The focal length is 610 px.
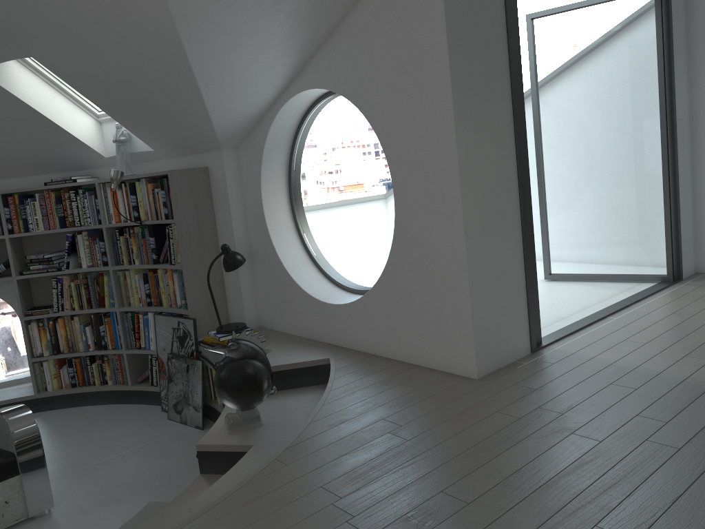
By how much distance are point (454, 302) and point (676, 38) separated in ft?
10.5

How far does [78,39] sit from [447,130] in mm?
2323

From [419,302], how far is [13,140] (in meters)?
3.90

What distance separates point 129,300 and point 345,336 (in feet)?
7.73

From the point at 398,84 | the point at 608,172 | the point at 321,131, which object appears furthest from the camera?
the point at 321,131

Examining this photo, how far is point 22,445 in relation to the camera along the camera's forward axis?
368 cm

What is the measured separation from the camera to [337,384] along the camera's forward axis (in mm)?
3535

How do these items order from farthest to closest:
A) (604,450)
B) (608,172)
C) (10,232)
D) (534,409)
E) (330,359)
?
(608,172), (10,232), (330,359), (534,409), (604,450)

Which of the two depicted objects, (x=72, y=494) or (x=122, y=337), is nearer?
(x=72, y=494)

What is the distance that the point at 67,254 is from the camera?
5515mm

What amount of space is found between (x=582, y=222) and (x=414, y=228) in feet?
78.6

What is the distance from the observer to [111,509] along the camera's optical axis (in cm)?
377

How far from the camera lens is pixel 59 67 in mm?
4267

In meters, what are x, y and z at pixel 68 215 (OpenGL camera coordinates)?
(-2.54, 0.28, -5.45)

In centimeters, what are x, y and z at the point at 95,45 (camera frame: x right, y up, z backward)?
(-156, 122, -371)

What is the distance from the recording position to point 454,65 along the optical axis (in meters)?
3.17

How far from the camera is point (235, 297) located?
16.6 ft

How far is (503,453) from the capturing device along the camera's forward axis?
2510 mm

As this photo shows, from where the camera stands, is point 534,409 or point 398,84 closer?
point 534,409

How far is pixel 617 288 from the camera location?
503 cm

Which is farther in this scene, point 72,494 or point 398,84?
point 72,494

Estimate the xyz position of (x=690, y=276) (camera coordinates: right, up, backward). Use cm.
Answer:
(285, -26, -515)

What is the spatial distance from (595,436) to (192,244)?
343 centimetres
